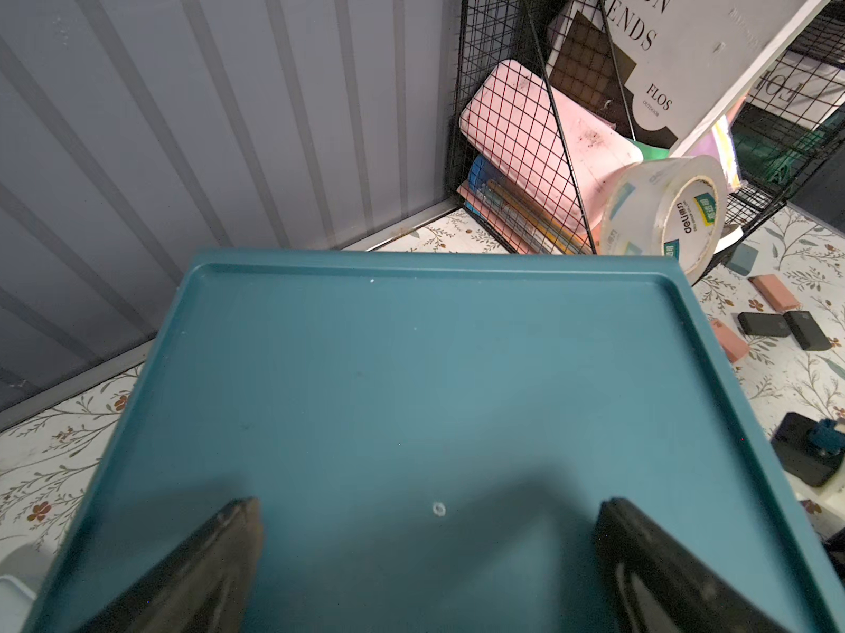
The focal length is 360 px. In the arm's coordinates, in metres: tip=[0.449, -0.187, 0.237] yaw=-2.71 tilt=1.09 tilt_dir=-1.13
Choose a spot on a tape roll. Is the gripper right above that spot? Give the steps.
Tape roll: pixel (665, 209)
Where the gripper would land: (424, 518)
Offset right in the image ~ 0.196 m
Offset up in the image ~ 0.218 m
Image right, in the arm's axes = (cos(yaw), sin(yaw)) = (cos(-2.71), sin(-2.71)) = (-0.908, -0.418)
Image up, in the arm's axes = (-sin(yaw), cos(yaw)) = (0.418, -0.908)
Move = offset right * image right + offset up * image up = 0.196 * (-0.908, -0.418) + 0.218 * (0.418, -0.908) = (-0.087, -0.280) m
Target = tip + move = (0.449, -0.187) + (-0.087, -0.280) = (0.362, -0.467) m
Length of the move = sqrt((-0.087)**2 + (-0.280)**2) = 0.293 m
Lined up (within 0.02 m)? 0.293 >= 0.02, so no
